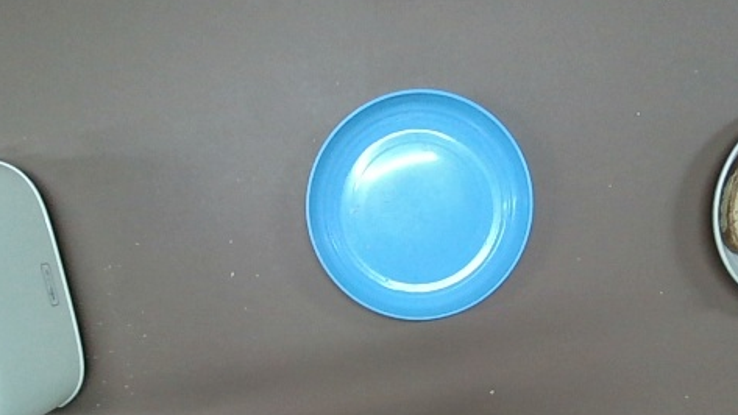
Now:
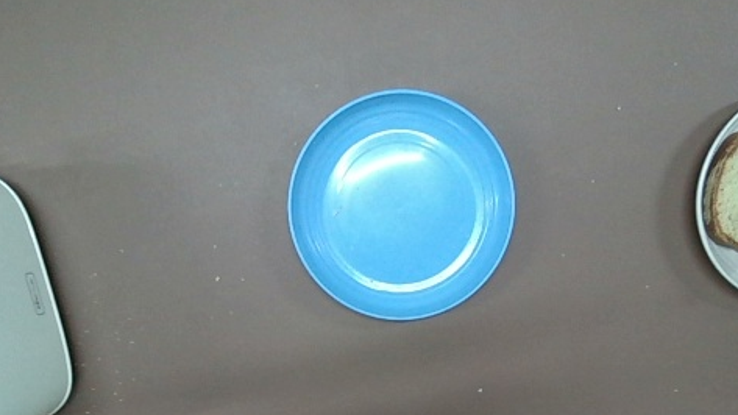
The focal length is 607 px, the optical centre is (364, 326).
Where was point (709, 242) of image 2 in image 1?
[724, 250]
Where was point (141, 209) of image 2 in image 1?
[157, 202]
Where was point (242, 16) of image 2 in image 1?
[265, 11]
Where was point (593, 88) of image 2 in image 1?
[613, 92]
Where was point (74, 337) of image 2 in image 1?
[86, 329]
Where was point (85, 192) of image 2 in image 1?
[101, 184]
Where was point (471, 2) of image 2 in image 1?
[495, 3]
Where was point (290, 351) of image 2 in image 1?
[303, 349]
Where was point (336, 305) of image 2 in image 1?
[350, 303]
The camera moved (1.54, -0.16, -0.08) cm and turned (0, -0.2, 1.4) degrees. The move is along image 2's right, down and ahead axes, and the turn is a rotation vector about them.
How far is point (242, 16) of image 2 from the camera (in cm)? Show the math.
Match in image 1: (265, 11)
Lens distortion: small
With the camera's turn undone = (265, 11) rotated by (0, 0.2, -1.4) degrees = (260, 14)
Parallax in x = 260 − 242 = 18 px
Pixels from centre = 260 − 364 = -104 px
Depth = (focal length × move right − pixels from centre × move ahead) ÷ parallax = (607 × 1.54 − (-104) × (-0.08)) ÷ 18 = (934.78 − 8.32) ÷ 18 = 926.46 ÷ 18 = 51.5 cm
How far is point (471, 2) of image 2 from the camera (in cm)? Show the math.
Match in image 1: (495, 3)
Lens distortion: small
With the camera's turn undone = (495, 3) rotated by (0, 0.2, -1.4) degrees = (489, 0)
Parallax in x = 489 − 471 = 18 px
Pixels from centre = 489 − 364 = 125 px
Depth = (focal length × move right − pixels from centre × move ahead) ÷ parallax = (607 × 1.54 − 125 × (-0.08)) ÷ 18 = (934.78 − (-10)) ÷ 18 = 944.78 ÷ 18 = 52.5 cm
